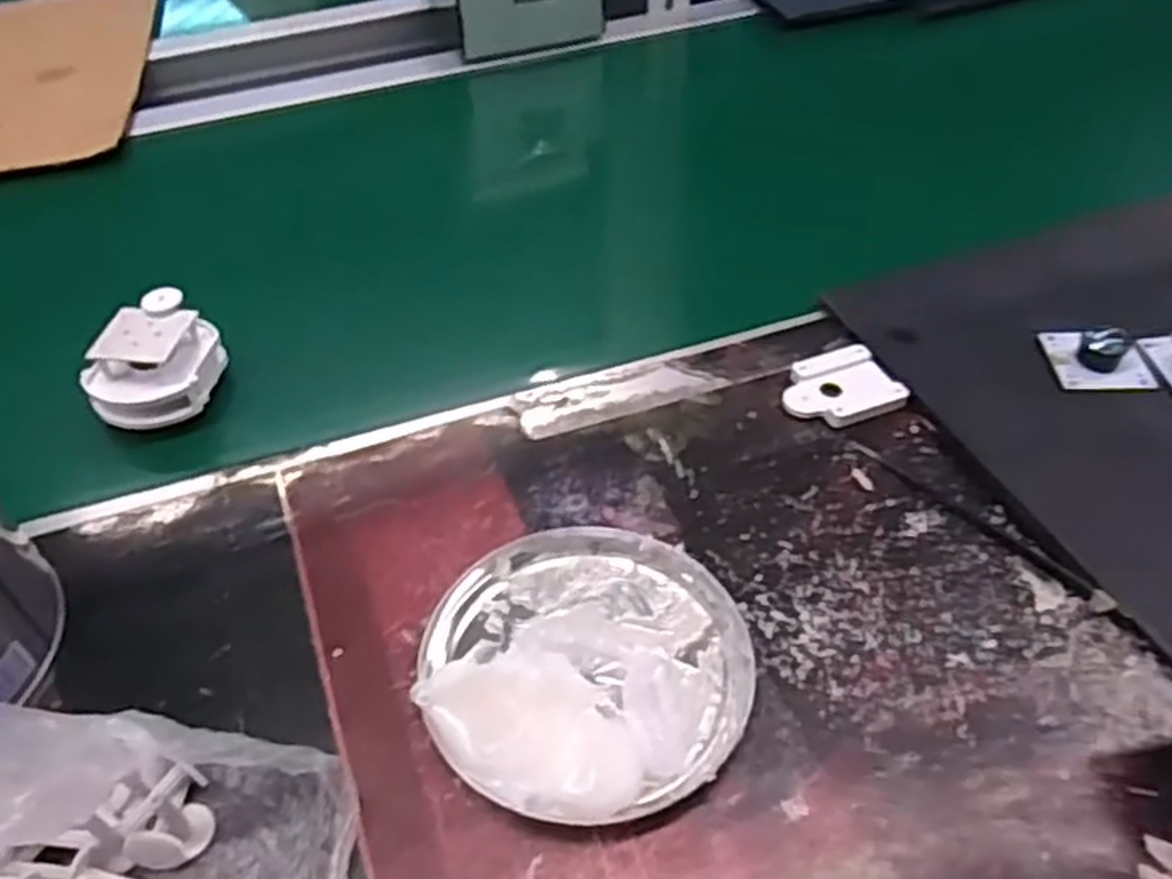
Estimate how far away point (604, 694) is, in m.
0.359
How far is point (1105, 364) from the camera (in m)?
0.459
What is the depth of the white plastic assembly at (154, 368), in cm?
49.2
